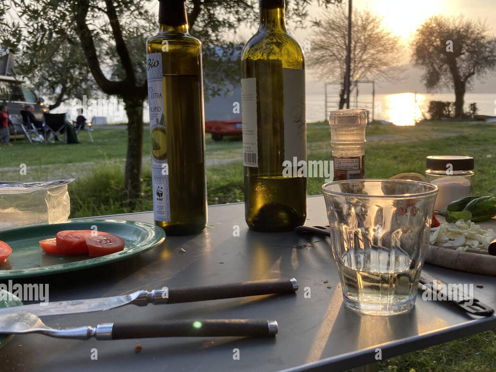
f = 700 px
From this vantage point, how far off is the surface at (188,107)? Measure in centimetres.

about 68.5 centimetres

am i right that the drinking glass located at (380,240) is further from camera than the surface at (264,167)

no

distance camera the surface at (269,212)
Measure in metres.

about 0.742 metres

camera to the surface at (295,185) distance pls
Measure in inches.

about 28.7 inches

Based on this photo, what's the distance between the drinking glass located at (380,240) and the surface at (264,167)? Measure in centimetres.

about 23.4 centimetres

